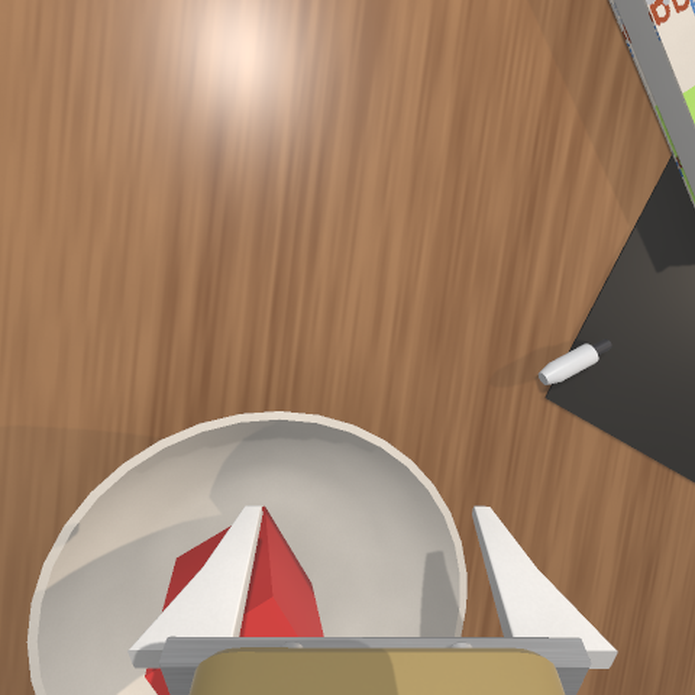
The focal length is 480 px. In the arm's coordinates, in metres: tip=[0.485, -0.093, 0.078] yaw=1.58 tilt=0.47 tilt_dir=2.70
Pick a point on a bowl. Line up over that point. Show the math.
Bowl: pixel (194, 493)
Where the gripper would land: (336, 454)
Error right in the picture ≈ -0.056 m
Error up in the picture ≈ -0.015 m
Picture right, in the arm's axes = (cos(yaw), sin(yaw)) = (cos(1.58), sin(1.58)) = (-0.009, 1.000)
Picture up, in the arm's axes = (-sin(yaw), cos(yaw)) = (-1.000, -0.009)
Move = error right × picture right + error up × picture up = -0.056 × (-0.009, 1.000) + (-0.015) × (-1.000, -0.009) = (0.016, -0.056) m
New position = tip + move = (0.485, -0.093) + (0.016, -0.056) = (0.501, -0.149) m
Length of the move = √(0.016² + (-0.056)²) = 0.058 m
Lined up before the move (within 0.02 m)? 0.058 ≥ 0.02, so no
